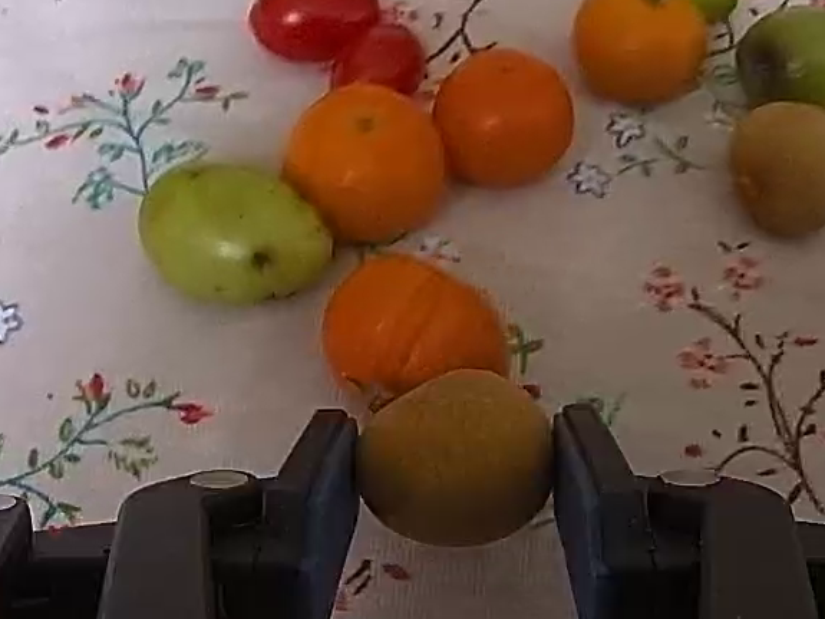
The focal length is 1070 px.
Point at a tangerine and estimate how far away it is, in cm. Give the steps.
Pixel: (413, 322)
Opposite edges: (322, 341), (491, 301)
Size in pixels = √((491 − 322)² + (341 − 301)²) = 174 px
Actual size ≈ 3.0 cm
Distance = focal length × actual size ÷ size in pixels = 1070 × 3.0 ÷ 174 = 18.4 cm
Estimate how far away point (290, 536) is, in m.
0.104
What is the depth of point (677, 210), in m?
0.234
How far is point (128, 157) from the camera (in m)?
0.230
